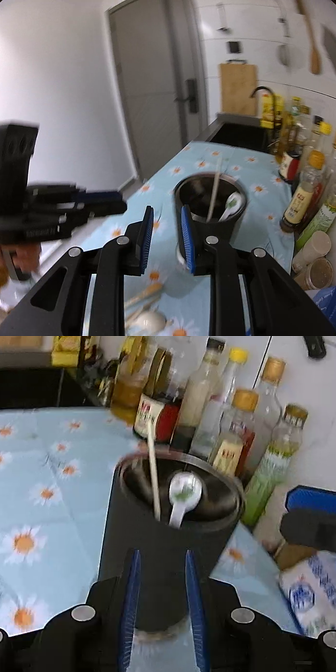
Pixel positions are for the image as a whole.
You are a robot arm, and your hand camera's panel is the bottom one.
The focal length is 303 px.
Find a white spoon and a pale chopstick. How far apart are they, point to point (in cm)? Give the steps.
White spoon: at (185, 494), depth ≈ 28.9 cm
Pale chopstick: at (154, 474), depth ≈ 26.5 cm
Offset in the image plane ≈ 3.5 cm
Depth offset = 28.9 - 26.5 = 2.4 cm
Distance = sqrt(offset in the image plane^2 + depth offset^2) = sqrt(3.5^2 + 2.4^2) = 4.2 cm
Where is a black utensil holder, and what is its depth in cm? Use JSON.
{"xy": [168, 542], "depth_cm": 20.3}
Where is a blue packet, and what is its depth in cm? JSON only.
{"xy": [325, 591], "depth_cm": 33.3}
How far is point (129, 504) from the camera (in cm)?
20.5
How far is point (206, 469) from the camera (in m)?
0.279
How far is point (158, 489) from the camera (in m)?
0.286
